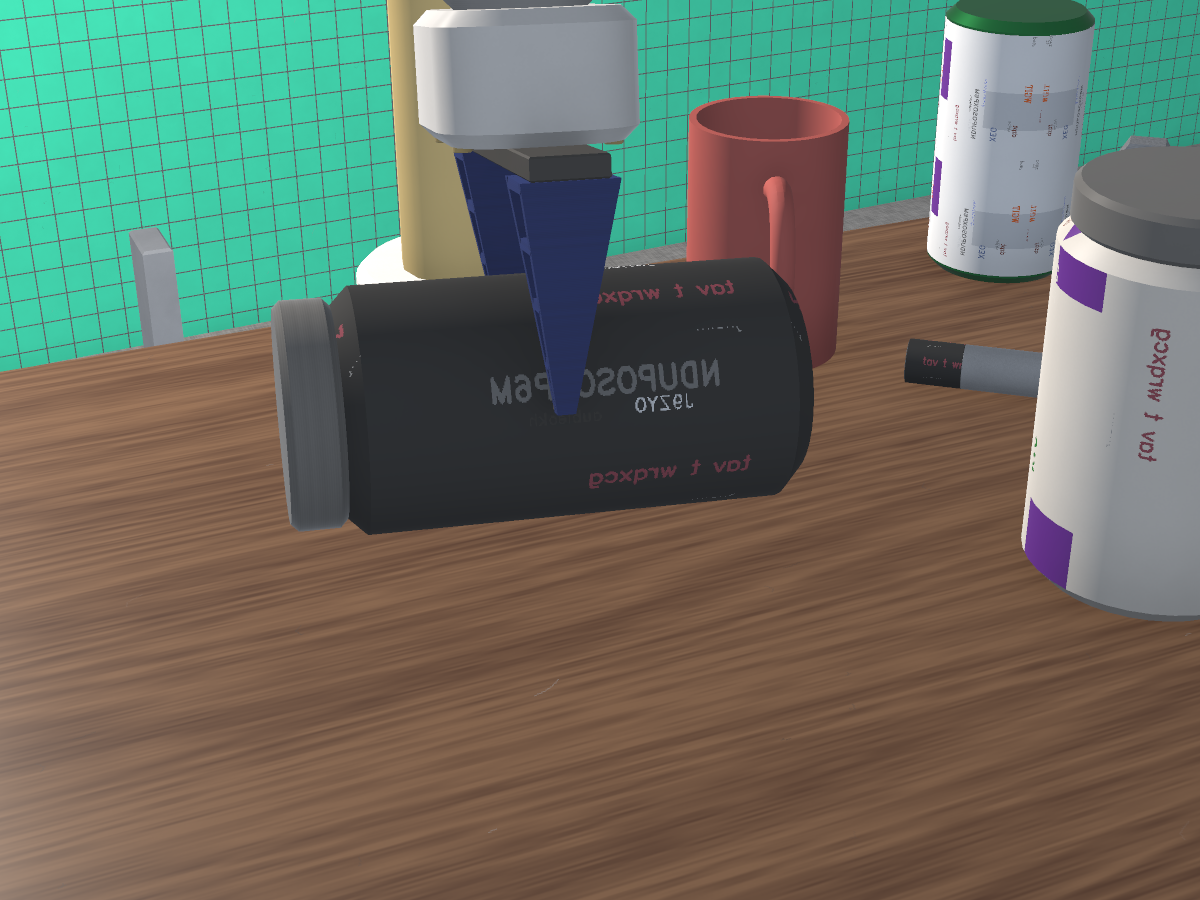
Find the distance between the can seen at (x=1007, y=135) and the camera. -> 802mm from the camera.
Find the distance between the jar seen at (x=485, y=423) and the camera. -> 454mm from the camera.
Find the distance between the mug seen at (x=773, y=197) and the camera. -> 690mm from the camera.
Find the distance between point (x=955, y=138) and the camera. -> 818mm from the camera.
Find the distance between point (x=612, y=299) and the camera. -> 469mm from the camera.
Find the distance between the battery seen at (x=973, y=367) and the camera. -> 722mm from the camera.
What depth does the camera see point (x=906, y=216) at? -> Point (x=906, y=216) sits about 3451mm away.
